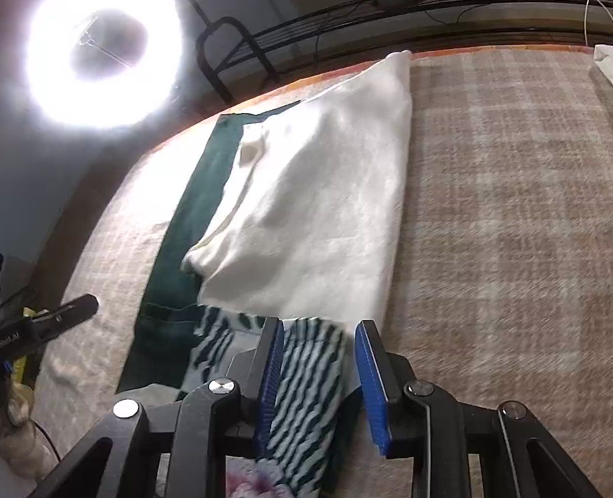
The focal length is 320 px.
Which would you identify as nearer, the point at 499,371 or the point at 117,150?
the point at 499,371

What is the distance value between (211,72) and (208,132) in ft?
1.947

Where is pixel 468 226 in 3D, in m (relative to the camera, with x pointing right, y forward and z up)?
(0.096, 0.171, 0.013)

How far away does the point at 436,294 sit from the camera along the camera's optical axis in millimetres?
161

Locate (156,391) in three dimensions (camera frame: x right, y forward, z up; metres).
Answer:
(-0.120, 0.213, -0.114)

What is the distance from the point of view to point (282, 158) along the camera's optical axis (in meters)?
0.275

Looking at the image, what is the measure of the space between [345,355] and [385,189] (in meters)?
0.115

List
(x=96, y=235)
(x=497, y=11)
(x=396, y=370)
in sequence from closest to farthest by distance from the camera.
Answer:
(x=396, y=370), (x=96, y=235), (x=497, y=11)

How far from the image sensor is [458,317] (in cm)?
14.8

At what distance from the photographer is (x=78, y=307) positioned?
198 millimetres

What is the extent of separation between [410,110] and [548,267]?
17.1 cm

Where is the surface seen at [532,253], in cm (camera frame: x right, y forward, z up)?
(12.4, 14.3, -0.3)

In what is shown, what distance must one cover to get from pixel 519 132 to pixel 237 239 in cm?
22.6

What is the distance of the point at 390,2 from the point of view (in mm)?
617

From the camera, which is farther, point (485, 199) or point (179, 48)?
point (179, 48)

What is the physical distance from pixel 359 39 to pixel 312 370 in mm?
1268

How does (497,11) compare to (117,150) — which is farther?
(117,150)

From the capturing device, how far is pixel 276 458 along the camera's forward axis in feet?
0.483

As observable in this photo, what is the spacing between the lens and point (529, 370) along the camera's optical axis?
116 millimetres

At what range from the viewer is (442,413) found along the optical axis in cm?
6.6

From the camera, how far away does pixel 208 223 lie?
0.291 m

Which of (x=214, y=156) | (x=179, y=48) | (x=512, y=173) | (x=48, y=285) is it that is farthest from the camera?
(x=48, y=285)

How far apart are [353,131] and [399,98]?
0.176 ft
